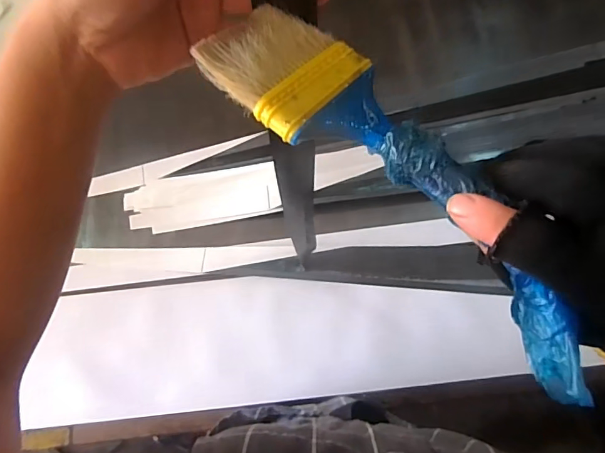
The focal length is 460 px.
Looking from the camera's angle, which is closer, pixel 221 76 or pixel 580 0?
pixel 221 76

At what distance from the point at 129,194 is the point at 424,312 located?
0.439 meters

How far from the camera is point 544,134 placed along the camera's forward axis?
632mm

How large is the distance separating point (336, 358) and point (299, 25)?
0.425 metres

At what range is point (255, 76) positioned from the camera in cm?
23.3

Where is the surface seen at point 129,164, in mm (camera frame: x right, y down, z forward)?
(-264, -95, 698)

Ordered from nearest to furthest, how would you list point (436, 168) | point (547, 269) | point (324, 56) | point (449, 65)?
1. point (547, 269)
2. point (436, 168)
3. point (324, 56)
4. point (449, 65)

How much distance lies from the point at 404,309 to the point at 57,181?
434 mm

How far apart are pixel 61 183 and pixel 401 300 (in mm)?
429

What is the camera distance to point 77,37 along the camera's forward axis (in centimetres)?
22.6

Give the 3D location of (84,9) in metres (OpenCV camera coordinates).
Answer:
(-0.104, -0.103, 0.219)

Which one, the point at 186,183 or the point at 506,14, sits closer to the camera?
the point at 186,183

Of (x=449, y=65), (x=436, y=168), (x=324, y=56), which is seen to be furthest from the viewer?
(x=449, y=65)

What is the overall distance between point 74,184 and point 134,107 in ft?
1.497

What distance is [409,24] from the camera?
0.776 metres

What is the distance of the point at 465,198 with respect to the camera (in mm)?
216

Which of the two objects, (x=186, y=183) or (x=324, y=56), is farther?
(x=186, y=183)

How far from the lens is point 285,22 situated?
0.852 ft

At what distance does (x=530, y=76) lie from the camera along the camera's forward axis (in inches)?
27.75

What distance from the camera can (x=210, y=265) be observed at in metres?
0.619

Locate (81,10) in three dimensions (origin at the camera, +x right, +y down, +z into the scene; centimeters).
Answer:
(-10.5, -10.3, 21.9)

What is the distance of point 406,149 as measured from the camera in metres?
0.226

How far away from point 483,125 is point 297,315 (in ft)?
1.274
